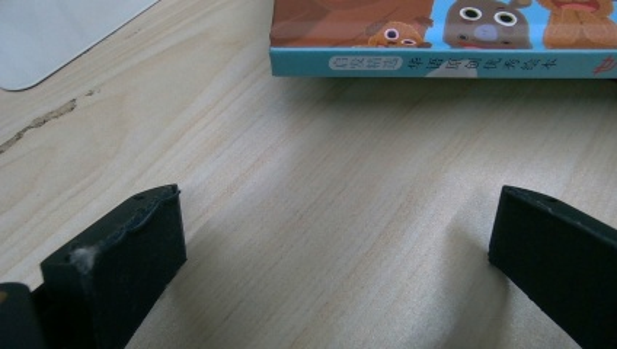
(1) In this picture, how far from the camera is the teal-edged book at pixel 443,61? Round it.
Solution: about 9 centimeters
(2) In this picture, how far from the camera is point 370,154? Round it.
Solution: about 11 centimeters
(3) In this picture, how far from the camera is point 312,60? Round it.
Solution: about 9 centimeters
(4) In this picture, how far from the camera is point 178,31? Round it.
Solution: about 14 centimeters
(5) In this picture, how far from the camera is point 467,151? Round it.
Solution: about 11 centimeters
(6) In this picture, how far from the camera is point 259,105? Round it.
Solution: about 12 centimeters
